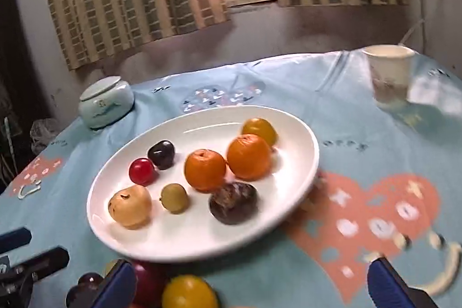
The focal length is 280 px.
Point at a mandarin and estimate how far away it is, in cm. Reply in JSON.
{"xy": [248, 153], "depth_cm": 27.0}
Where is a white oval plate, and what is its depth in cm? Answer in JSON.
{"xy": [193, 234], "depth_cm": 24.1}
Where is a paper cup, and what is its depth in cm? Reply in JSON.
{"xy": [391, 61], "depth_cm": 30.7}
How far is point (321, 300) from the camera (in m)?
0.175
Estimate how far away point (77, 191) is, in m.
0.351
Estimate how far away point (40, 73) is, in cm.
119.8
